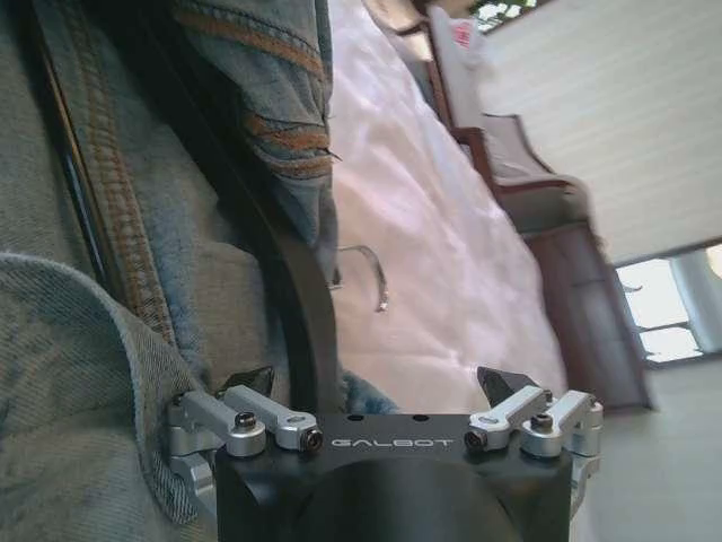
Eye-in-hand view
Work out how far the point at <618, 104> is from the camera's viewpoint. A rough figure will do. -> 324 cm
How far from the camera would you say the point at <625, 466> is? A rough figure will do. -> 273 cm
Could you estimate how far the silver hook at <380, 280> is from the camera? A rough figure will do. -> 39 cm
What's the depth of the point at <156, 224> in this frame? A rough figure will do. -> 20 cm
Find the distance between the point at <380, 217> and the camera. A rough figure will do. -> 42 cm
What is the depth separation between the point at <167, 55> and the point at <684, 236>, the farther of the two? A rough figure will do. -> 264 cm
